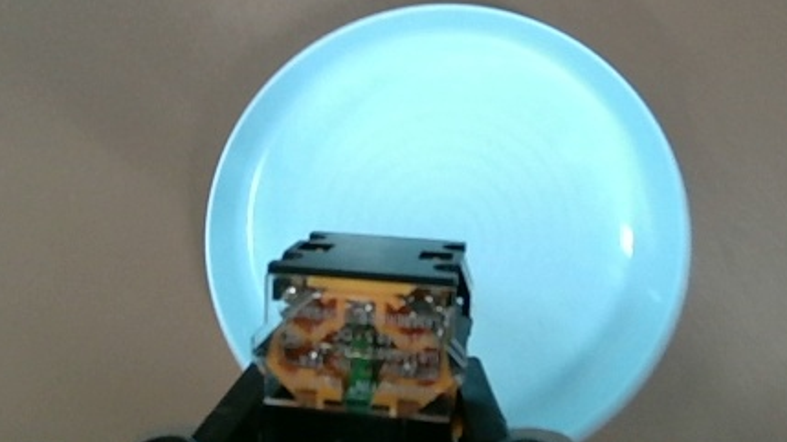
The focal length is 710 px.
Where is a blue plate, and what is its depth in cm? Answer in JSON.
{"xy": [459, 123], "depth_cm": 27.9}
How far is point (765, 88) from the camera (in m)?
0.283
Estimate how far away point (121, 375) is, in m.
0.300
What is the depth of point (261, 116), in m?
0.269
